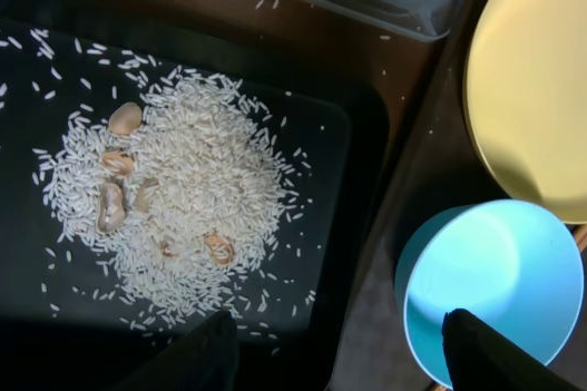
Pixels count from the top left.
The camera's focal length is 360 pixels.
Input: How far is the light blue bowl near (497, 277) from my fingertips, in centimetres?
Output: 20.4
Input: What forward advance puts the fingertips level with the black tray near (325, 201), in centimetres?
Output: 13.5
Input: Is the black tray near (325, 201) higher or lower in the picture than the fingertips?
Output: higher
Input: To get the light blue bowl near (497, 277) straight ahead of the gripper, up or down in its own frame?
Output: down
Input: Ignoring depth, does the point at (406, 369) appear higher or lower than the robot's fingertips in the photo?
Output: lower
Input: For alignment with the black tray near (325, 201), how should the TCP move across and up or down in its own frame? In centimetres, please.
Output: left 0.7 and down 2.9
